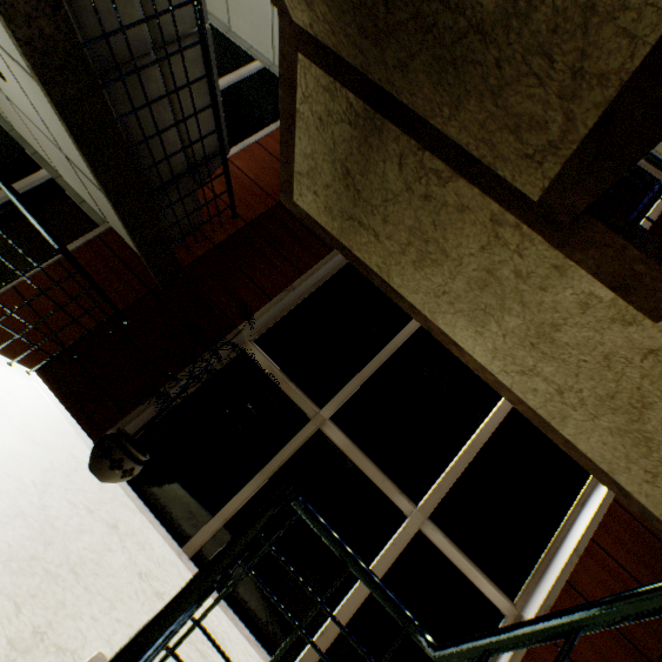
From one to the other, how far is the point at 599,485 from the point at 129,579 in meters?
4.46

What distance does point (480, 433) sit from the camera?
13.4 ft

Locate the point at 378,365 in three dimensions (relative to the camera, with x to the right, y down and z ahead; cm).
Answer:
(54, 40, 427)

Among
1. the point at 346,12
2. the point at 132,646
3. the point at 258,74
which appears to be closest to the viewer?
the point at 132,646

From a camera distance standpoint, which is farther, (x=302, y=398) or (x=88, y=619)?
(x=302, y=398)

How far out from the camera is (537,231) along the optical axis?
2637 mm

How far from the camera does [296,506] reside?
63.5 inches

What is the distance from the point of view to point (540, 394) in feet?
12.1

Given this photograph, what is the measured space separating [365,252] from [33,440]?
339 cm

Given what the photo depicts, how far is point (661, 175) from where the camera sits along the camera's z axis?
6.20 m

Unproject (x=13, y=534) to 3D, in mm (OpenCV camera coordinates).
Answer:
(-1384, 890, 1598)

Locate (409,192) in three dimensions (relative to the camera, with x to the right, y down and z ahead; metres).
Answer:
(0.67, -1.17, 3.25)

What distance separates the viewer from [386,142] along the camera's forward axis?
3.10 m

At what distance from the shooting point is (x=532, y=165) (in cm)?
216

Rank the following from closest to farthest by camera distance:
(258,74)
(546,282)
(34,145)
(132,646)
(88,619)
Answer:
(132,646)
(88,619)
(546,282)
(34,145)
(258,74)

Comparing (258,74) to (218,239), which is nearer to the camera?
(218,239)

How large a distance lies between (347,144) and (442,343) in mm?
2327

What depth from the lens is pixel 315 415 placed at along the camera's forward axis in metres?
3.96

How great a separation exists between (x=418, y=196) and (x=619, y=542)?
390 centimetres

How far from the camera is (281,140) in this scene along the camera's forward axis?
407cm

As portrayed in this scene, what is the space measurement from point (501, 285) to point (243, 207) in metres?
3.22

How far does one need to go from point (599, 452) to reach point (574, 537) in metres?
0.91

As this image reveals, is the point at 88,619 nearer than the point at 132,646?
No
